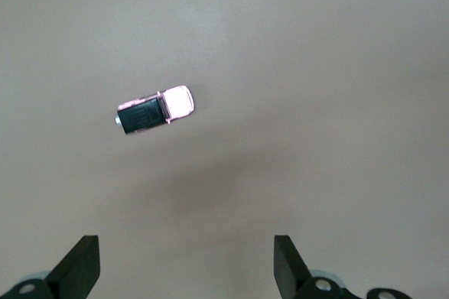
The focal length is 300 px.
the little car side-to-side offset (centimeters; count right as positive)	-7.2
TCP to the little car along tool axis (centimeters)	33.3
